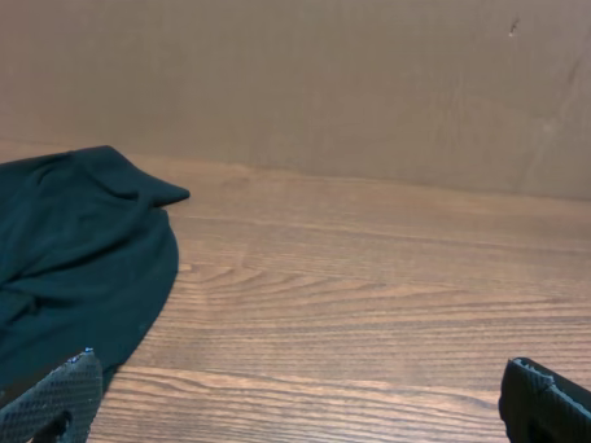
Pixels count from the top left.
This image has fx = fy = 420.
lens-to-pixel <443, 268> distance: 44.0 centimetres.
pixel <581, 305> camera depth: 41.1 centimetres.
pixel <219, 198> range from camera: 52.2 centimetres.
